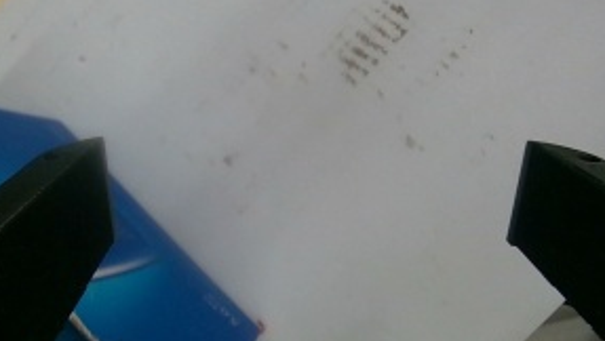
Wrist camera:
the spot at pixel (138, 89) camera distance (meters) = 0.371
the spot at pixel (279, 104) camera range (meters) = 0.365
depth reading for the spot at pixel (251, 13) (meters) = 0.364
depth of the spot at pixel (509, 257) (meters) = 0.359
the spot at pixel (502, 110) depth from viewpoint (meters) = 0.357
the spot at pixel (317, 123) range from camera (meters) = 0.364
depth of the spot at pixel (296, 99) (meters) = 0.364
